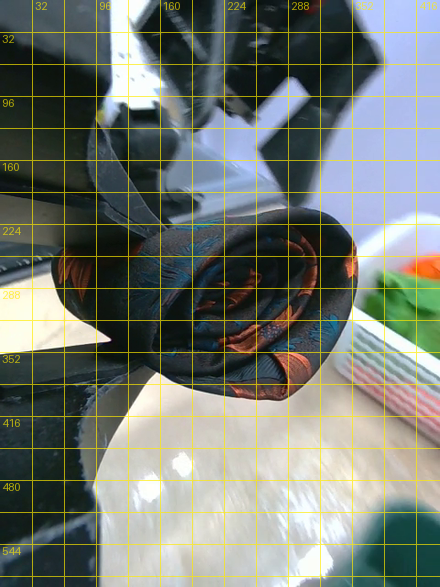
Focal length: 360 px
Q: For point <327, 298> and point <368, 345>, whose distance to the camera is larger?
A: Point <368, 345>.
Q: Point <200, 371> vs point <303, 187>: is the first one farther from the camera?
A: no
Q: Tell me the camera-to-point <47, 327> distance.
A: Estimated at 0.092 m.
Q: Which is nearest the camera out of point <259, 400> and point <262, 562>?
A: Point <262, 562> is closer to the camera.
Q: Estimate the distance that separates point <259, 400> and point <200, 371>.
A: Estimated: 0.249 m.
